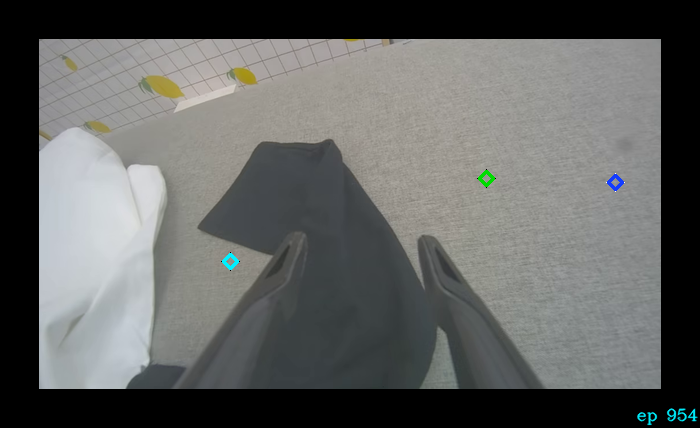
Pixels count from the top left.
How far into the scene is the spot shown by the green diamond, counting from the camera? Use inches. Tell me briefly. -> I'd say 7.7 in.
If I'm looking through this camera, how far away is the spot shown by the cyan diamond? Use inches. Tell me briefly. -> Roughly 8.5 in from the viewpoint.
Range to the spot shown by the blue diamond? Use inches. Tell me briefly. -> Approximately 6.9 in.
